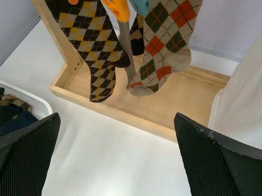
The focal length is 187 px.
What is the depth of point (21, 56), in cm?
72.4
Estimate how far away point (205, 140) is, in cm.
9.7
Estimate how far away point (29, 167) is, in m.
0.10
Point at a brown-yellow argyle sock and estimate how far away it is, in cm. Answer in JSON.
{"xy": [92, 37], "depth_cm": 30.8}
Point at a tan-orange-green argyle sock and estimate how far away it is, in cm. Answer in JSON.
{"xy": [166, 32], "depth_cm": 27.9}
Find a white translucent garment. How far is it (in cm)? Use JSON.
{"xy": [249, 103], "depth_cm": 39.6}
